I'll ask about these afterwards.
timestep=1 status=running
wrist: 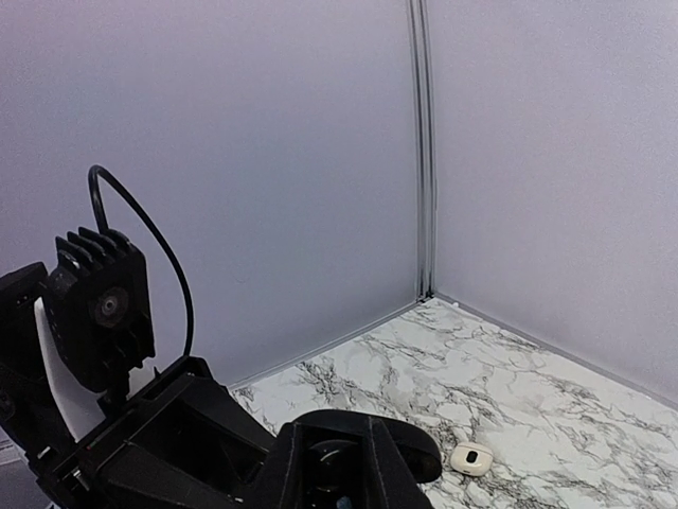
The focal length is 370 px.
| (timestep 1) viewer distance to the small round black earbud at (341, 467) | 0.08m |
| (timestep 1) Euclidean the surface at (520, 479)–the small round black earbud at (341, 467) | 0.43m |
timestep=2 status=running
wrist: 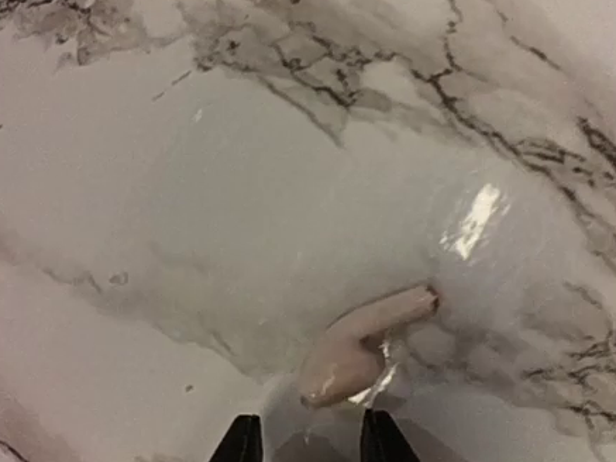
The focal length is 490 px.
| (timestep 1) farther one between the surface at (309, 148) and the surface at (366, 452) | the surface at (309, 148) |
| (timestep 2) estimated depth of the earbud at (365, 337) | 0.10m |
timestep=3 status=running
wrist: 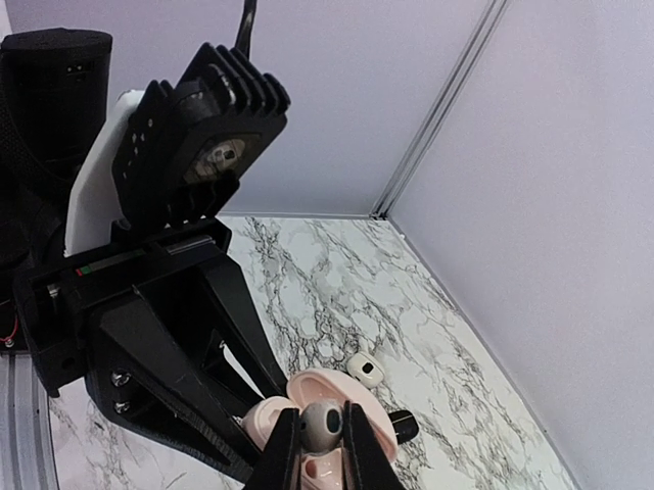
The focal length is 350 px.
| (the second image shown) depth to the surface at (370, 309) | 0.10m |
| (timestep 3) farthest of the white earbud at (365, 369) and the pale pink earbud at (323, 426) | the white earbud |
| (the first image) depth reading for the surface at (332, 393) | 0.56m |
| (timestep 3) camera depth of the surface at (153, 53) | 0.43m |
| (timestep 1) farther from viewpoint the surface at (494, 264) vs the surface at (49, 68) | the surface at (494, 264) |
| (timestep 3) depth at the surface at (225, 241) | 0.17m |
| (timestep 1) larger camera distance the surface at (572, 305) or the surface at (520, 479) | the surface at (572, 305) |
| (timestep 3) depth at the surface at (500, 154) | 0.63m |
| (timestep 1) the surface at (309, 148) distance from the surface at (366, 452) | 0.59m |
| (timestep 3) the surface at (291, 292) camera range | 0.54m |
